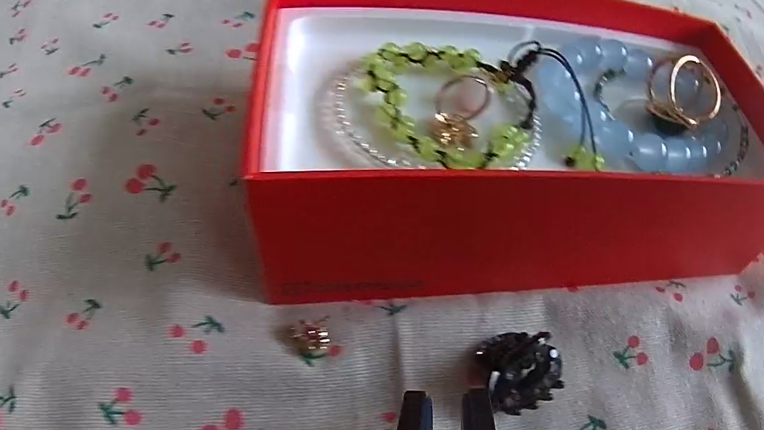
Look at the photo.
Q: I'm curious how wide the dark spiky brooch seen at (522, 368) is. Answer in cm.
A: Approximately 2.4 centimeters.
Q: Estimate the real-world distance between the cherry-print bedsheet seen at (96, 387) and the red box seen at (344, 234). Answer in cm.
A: Approximately 8.8 centimeters.
